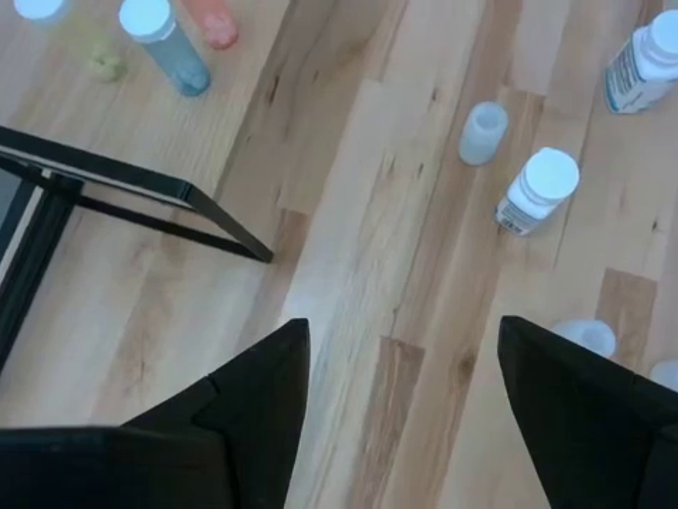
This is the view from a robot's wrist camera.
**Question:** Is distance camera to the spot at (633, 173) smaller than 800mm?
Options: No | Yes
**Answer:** Yes

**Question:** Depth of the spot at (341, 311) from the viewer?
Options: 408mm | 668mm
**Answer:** 408mm

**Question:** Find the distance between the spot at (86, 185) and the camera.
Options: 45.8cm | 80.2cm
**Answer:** 45.8cm

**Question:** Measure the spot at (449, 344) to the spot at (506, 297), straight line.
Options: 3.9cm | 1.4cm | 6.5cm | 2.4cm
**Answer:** 6.5cm

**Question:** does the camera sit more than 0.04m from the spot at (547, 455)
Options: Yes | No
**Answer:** Yes

